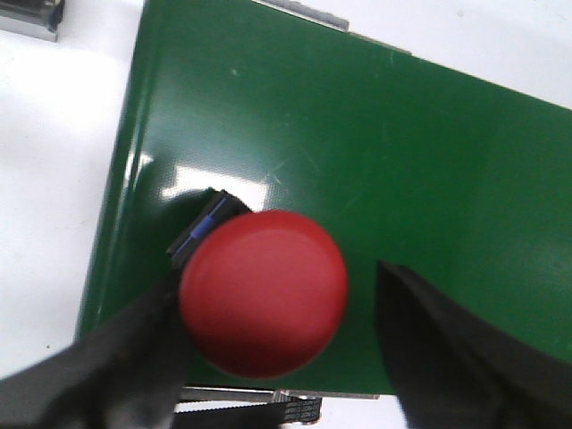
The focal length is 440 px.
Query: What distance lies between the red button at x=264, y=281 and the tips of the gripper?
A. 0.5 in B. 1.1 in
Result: B
